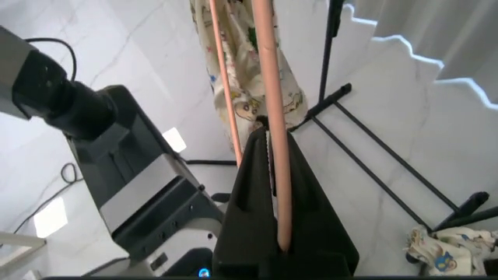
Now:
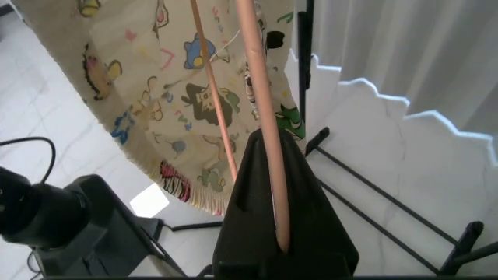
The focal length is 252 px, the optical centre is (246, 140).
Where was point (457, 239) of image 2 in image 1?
[459, 205]
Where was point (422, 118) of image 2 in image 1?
[454, 85]
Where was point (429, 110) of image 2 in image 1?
[463, 77]
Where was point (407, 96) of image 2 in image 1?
[443, 60]
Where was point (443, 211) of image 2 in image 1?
[452, 178]
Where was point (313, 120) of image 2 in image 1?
[336, 74]
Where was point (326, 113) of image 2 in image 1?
[352, 69]
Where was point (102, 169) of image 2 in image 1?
hidden
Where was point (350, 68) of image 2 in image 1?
[387, 25]
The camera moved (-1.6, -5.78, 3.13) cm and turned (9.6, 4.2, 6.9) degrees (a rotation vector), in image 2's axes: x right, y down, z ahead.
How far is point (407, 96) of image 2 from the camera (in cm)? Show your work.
Match in image 1: (443, 60)
Lens distortion: small
Without the rotation = (443, 60) rotated by (-9.6, -4.2, -6.9) degrees = (400, 88)
Parallax in y = 88 − 96 = -8 px, too small to triangulate
Depth by eye ≈ 132.6 cm
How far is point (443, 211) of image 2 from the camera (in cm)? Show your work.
Match in image 1: (452, 178)
Lens distortion: small
Without the rotation = (452, 178) rotated by (-9.6, -4.2, -6.9) degrees = (434, 195)
Parallax in y = 195 − 211 = -16 px
Pixels from centre = 195 − 140 = 55 px
Depth = (focal length × move down − pixels from centre × move ahead) ÷ parallax = (252 × (-5.78) − 55 × 3.13) ÷ (-16) = (-1456.56 − 172.15) ÷ (-16) = -1628.71 ÷ (-16) = 101.8 cm
